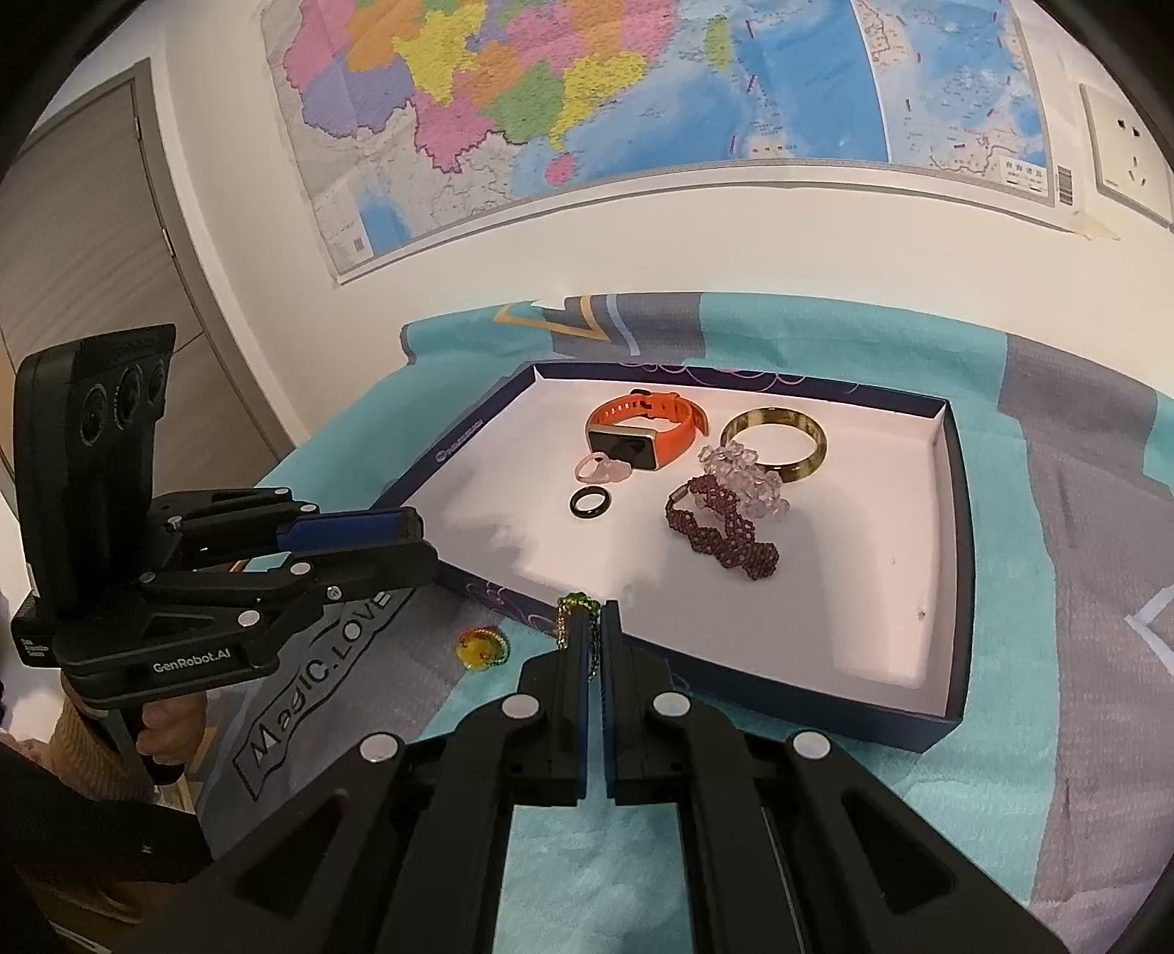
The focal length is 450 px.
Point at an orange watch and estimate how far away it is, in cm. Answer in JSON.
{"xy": [646, 448], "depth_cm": 24.3}
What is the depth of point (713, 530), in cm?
20.6
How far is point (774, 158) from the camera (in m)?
0.232
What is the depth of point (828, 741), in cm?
6.3
